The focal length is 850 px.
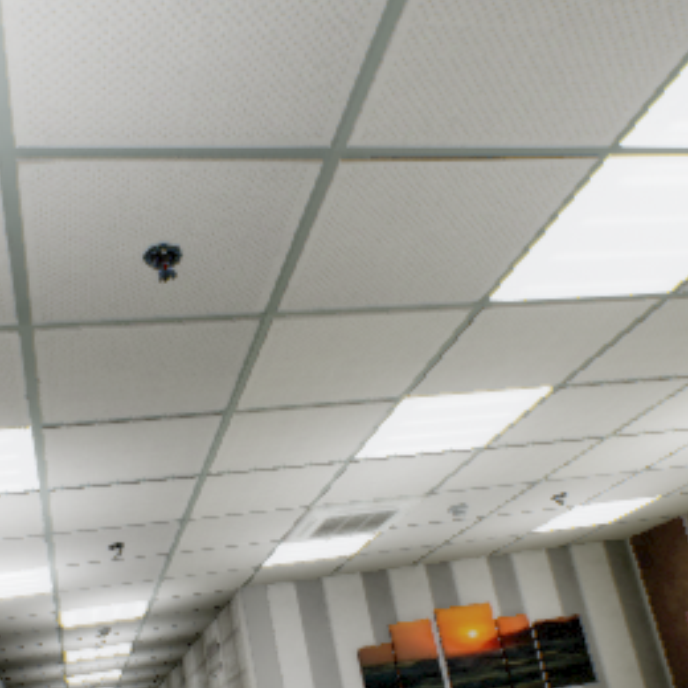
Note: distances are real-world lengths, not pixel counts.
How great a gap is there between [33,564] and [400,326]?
412 cm

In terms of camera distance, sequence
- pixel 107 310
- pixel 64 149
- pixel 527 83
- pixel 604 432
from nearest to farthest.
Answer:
pixel 64 149 < pixel 527 83 < pixel 107 310 < pixel 604 432

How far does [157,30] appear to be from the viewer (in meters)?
2.26

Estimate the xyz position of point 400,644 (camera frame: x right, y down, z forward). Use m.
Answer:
(0.63, 3.40, 9.15)

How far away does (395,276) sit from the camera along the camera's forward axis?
3.62 metres

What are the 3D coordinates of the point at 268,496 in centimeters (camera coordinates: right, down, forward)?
(-56, 114, 604)

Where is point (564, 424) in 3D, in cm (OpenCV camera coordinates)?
(147, 60, 592)

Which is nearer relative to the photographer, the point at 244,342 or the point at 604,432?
the point at 244,342

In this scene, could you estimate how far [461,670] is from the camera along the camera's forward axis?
921 centimetres

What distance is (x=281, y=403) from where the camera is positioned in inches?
179

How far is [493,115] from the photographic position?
2.87 metres

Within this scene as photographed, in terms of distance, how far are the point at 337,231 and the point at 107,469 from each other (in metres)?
2.44

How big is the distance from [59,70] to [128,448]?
9.01 feet

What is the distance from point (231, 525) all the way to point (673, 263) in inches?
152

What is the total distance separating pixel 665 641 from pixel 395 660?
11.2ft

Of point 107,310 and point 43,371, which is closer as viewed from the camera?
point 107,310

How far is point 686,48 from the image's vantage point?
2821mm

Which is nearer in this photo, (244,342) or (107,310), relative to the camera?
(107,310)

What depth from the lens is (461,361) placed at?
4.56 m

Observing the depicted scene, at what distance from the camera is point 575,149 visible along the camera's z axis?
10.4 ft

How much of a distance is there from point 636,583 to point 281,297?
8519 millimetres

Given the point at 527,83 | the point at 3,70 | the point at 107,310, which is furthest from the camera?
the point at 107,310

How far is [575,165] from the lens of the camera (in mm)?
3218
